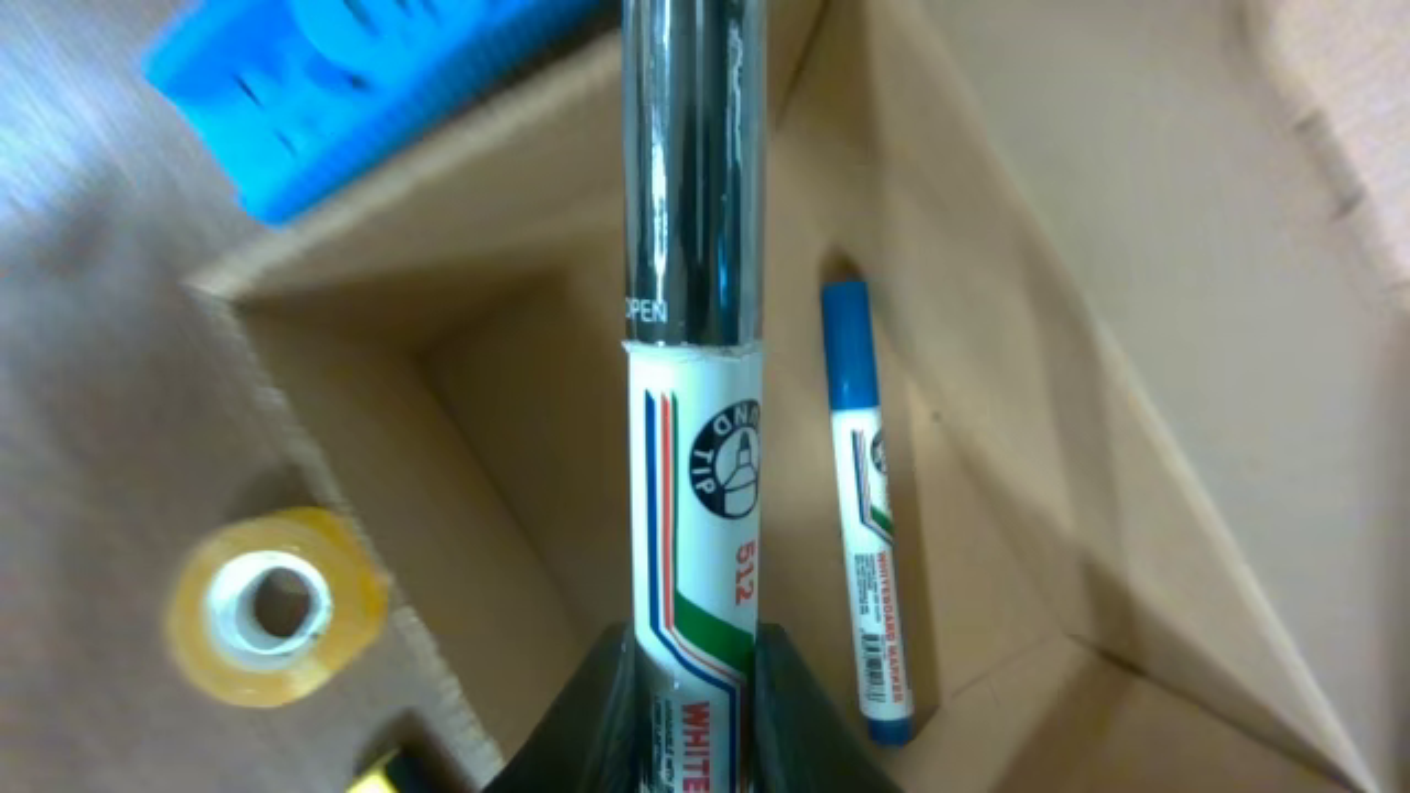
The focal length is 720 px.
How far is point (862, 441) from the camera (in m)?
0.211
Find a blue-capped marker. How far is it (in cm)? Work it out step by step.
Position in the image: (860, 448)
Edges: (840, 283), (891, 742)
Span in pixels = sqrt((891 - 840)^2 + (742 - 283)^2) = 462 px
Actual span: about 14.0 cm
Depth = focal length * actual span / span in pixels = 720 * 14.0 / 462 = 21.8 cm
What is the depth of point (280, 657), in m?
0.204
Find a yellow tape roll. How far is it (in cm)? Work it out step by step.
Position in the image: (252, 664)
Edges: (214, 535), (328, 678)
Span in pixels = sqrt((328 - 214)^2 + (678 - 535)^2) = 183 px
Actual span: about 5.2 cm
Depth = focal length * actual span / span in pixels = 720 * 5.2 / 183 = 20.5 cm
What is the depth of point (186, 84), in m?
0.208
